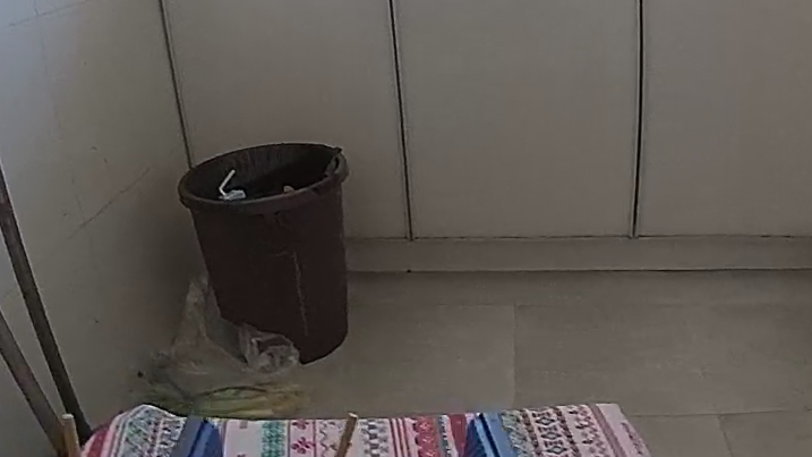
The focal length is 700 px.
In which direction, left or right, would the dark bin at (272, 248) need to slide to be horizontally centred in this wrist-camera image?
Right.
Is the dark bin at (272, 248) skinnier than 0.1 metres?
No.
